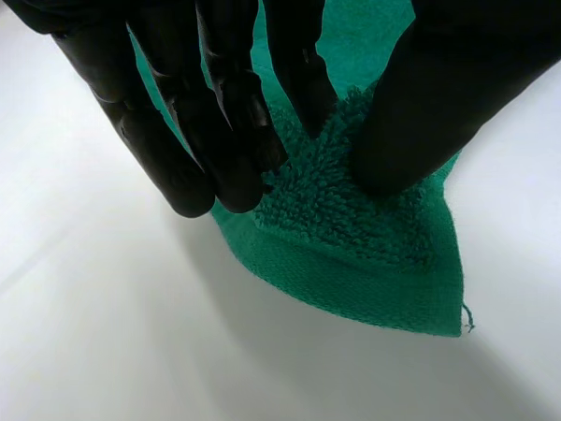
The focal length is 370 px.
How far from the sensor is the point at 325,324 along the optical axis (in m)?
0.165

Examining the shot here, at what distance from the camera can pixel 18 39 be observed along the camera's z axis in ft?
1.520

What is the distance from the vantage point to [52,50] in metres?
0.409

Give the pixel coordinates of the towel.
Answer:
(354, 242)

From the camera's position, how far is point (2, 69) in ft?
1.422
